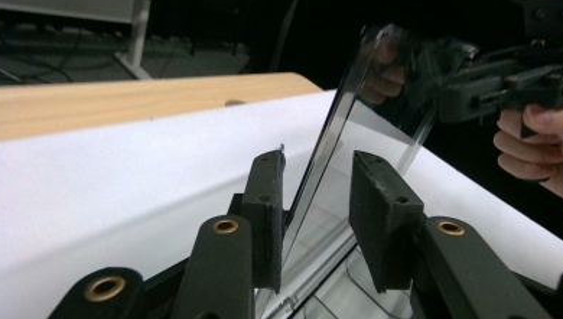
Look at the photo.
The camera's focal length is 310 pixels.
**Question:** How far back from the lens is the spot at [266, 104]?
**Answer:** The camera is 41.6 cm from the spot at [266, 104].

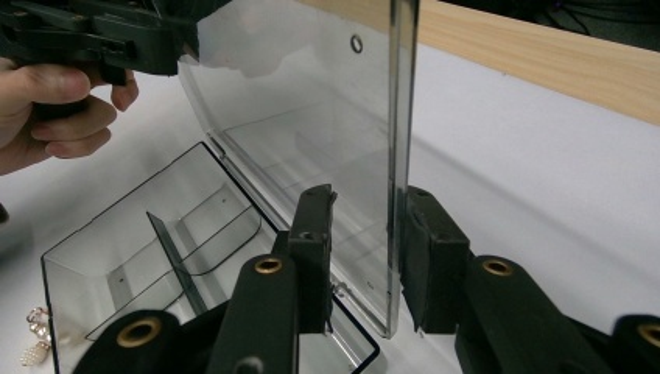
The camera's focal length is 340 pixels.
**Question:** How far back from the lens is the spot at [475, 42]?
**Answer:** The camera is 32.5 cm from the spot at [475, 42].

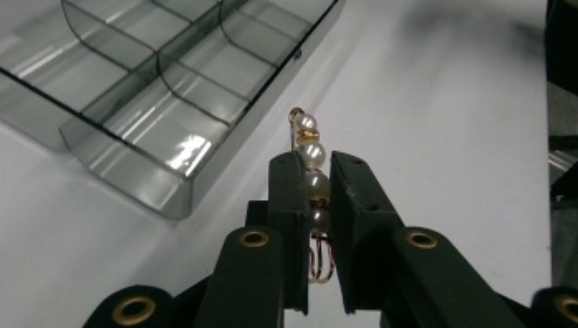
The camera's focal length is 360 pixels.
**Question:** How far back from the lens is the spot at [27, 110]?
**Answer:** The camera is 14.2 cm from the spot at [27, 110].

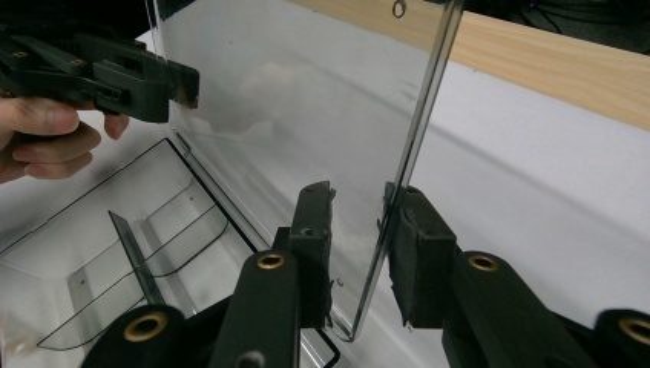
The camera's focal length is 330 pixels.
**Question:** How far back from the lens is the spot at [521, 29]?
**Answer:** The camera is 30.4 cm from the spot at [521, 29].

